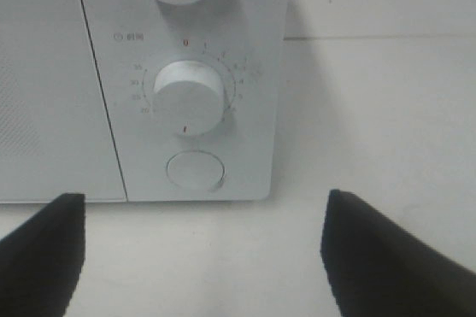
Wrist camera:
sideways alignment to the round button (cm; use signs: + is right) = -0.2
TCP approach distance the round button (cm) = 12.8
